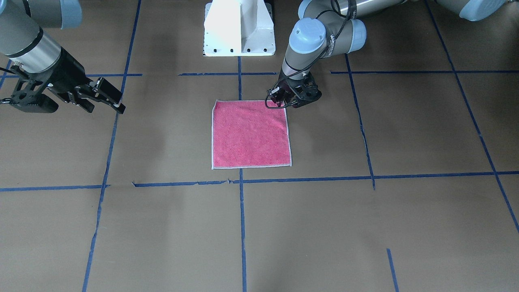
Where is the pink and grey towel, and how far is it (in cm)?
(245, 134), 89.4 cm
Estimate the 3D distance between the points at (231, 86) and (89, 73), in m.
0.493
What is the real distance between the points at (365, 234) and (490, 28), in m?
1.035
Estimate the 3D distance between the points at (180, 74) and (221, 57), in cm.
16.2
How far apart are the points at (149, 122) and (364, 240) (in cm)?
74.0
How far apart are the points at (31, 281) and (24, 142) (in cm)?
40.8
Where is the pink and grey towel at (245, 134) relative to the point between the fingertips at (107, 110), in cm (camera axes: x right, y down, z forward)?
31.7, 4.5, 22.7
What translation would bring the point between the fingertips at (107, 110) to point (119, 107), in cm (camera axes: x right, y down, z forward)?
4.8, -0.1, -3.7
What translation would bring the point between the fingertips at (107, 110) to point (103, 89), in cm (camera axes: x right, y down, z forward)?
4.7, -2.8, -9.9
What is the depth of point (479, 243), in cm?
78.8
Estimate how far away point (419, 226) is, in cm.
80.5
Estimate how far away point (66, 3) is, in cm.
57.3
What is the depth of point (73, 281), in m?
0.706
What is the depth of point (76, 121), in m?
0.886
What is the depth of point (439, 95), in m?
1.006
